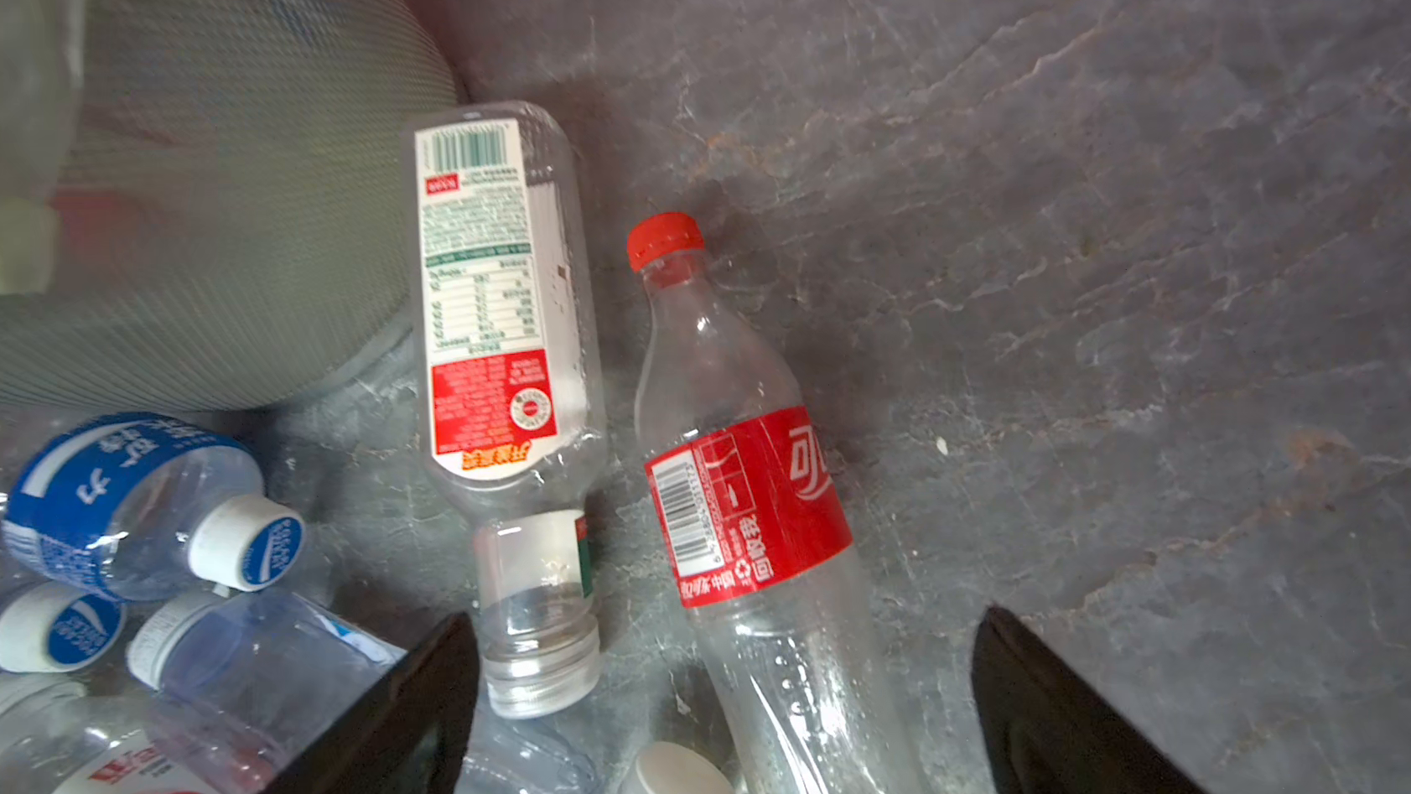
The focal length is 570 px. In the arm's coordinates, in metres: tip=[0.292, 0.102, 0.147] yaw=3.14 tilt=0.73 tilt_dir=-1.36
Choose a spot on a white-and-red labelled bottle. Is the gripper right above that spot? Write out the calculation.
White-and-red labelled bottle: at (741, 486)
Spot straight below the gripper: (760, 570)
Offset right in the image ≈ -0.006 m
Offset up in the image ≈ 0.023 m
Image right, in the arm's axes = (cos(yaw), sin(yaw)) = (cos(3.14), sin(3.14)) = (-1.000, 0.002)
Image up, in the arm's axes = (-sin(yaw), cos(yaw)) = (-0.002, -1.000)
Move = offset right × image right + offset up × image up = -0.006 × (-1.000, 0.002) + 0.023 × (-0.002, -1.000) = (0.006, -0.023) m
Target = tip + move = (0.292, 0.102) + (0.006, -0.023) = (0.298, 0.079) m
Length of the move = √(0.006² + (-0.023)²) = 0.024 m
Lined up (within 0.02 m)? 0.024 ≥ 0.02, so no
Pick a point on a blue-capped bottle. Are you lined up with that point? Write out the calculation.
Blue-capped bottle: at (127, 503)
Spot straight below the gripper: (760, 570)
Offset right in the image ≈ -0.233 m
Offset up in the image ≈ 0.018 m
Image right, in the arm's axes = (cos(yaw), sin(yaw)) = (cos(3.14), sin(3.14)) = (-1.000, 0.002)
Image up, in the arm's axes = (-sin(yaw), cos(yaw)) = (-0.002, -1.000)
Move = offset right × image right + offset up × image up = -0.233 × (-1.000, 0.002) + 0.018 × (-0.002, -1.000) = (0.233, -0.018) m
Target = tip + move = (0.292, 0.102) + (0.233, -0.018) = (0.525, 0.084) m
Length of the move = √(0.233² + (-0.018)²) = 0.234 m
Lined up (within 0.02 m)? 0.234 ≥ 0.02, so no
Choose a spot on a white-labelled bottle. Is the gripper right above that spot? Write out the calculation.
White-labelled bottle: at (512, 388)
Spot straight below the gripper: (760, 570)
Offset right in the image ≈ -0.084 m
Offset up in the image ≈ 0.054 m
Image right, in the arm's axes = (cos(yaw), sin(yaw)) = (cos(3.14), sin(3.14)) = (-1.000, 0.002)
Image up, in the arm's axes = (-sin(yaw), cos(yaw)) = (-0.002, -1.000)
Move = offset right × image right + offset up × image up = -0.084 × (-1.000, 0.002) + 0.054 × (-0.002, -1.000) = (0.084, -0.054) m
Target = tip + move = (0.292, 0.102) + (0.084, -0.054) = (0.376, 0.048) m
Length of the move = √(0.084² + (-0.054)²) = 0.100 m
Lined up (within 0.02 m)? 0.100 ≥ 0.02, so no
